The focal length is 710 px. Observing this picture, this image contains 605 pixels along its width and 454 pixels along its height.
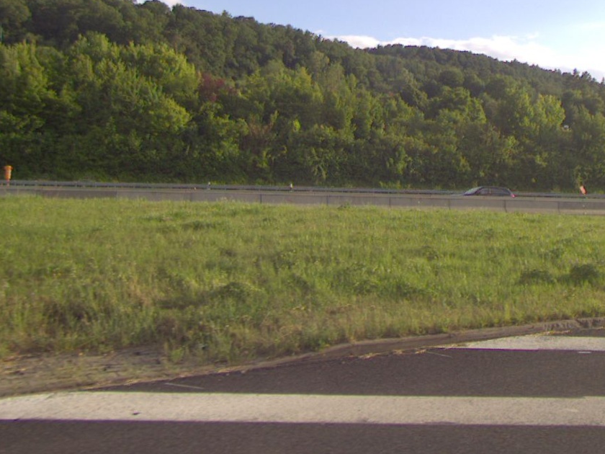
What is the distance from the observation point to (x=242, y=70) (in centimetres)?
7381

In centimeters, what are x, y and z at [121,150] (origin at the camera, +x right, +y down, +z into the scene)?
(-1639, -678, 6544)

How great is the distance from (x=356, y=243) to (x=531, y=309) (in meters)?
3.57

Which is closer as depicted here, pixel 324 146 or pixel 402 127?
pixel 324 146

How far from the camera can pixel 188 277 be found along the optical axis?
7.91 m

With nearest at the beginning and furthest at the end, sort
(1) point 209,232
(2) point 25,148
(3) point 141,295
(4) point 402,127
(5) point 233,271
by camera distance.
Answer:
(3) point 141,295
(5) point 233,271
(1) point 209,232
(2) point 25,148
(4) point 402,127

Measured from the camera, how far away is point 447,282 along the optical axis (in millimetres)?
7837

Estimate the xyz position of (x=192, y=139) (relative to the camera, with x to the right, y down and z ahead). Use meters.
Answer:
(-10.27, -8.00, 67.24)

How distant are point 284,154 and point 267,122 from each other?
15.2ft

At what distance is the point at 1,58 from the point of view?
66.8 meters

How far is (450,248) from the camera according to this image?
10438mm

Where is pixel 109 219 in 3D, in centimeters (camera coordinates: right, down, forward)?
(-306, -13, 1157)

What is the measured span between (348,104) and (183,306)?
70860mm

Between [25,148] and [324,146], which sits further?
[324,146]

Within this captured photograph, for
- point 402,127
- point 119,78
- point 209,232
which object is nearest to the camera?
point 209,232

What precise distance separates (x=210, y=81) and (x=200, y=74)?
139 centimetres

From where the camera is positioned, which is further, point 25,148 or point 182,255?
point 25,148

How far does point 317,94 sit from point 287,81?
400 cm

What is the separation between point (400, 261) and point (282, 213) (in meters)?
5.43

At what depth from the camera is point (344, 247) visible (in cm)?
994

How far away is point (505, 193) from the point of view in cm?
3981

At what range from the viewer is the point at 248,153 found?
68597 millimetres

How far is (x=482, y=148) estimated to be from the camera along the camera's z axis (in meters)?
76.0
